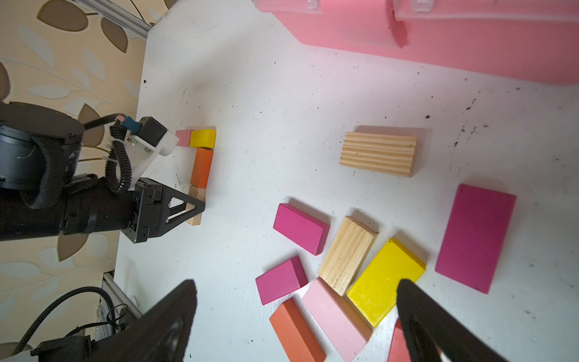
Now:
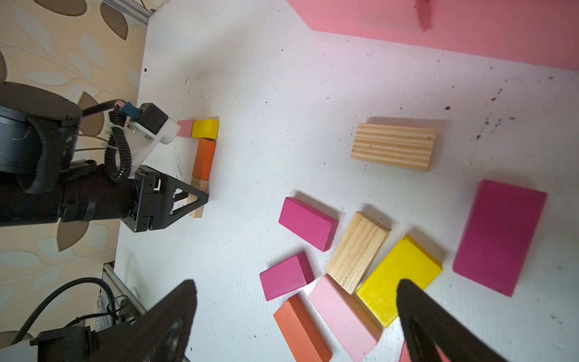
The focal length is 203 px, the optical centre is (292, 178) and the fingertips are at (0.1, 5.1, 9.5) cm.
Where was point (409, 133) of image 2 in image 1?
[392, 141]
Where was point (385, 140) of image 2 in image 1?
[371, 147]
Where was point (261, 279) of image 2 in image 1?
[257, 283]
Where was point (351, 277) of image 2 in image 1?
[341, 279]
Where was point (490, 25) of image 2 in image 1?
[458, 43]
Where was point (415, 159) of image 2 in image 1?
[398, 166]
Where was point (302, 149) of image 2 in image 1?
[294, 157]
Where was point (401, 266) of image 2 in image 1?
[388, 267]
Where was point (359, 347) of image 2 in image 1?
[350, 347]
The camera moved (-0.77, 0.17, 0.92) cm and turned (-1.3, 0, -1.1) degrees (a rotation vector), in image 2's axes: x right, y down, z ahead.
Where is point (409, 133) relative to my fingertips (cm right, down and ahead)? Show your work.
Same point in image 1: (392, 141)
Lens distortion: small
Corrected for the turn = (392, 141) rotated by (1.3, 0, 1.1) degrees = (393, 138)
Shift in x = 393 - 409 = -16 px
Pixels from centre = 393 - 292 = 101 px
Depth = (focal length * move right - pixels from centre * move ahead) / shift = (203 * (-0.77) - 101 * 0.92) / (-16) = (-156.31 - 92.92) / (-16) = -249.23 / (-16) = 15.6 cm
Right of the camera ≈ 9.0 cm
Down from the camera ≈ -3.2 cm
From the fingertips = (right, down, depth) - fingertips = (9.0, -3.2, 15.6) - (0.1, 5.1, 9.5) = (8.9, -8.3, 6.1) cm
Would the fingertips close on that exact spot? no
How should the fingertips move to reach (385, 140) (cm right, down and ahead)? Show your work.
Same point in image 1: (371, 147)
Lens distortion: small
Corrected for the turn = (371, 147) rotated by (1.3, 0, 1.1) degrees = (372, 144)
Shift in x = 372 - 385 = -13 px
Pixels from centre = 372 - 292 = 80 px
Depth = (focal length * move right - pixels from centre * move ahead) / shift = (203 * (-0.77) - 80 * 0.92) / (-13) = (-156.31 - 73.6) / (-13) = -229.91 / (-13) = 17.7 cm
Right of the camera ≈ 8.1 cm
Down from the camera ≈ -3.1 cm
From the fingertips = (right, down, depth) - fingertips = (8.1, -3.1, 17.7) - (0.1, 5.1, 9.5) = (8.0, -8.2, 8.2) cm
Would the fingertips close on that exact spot? no
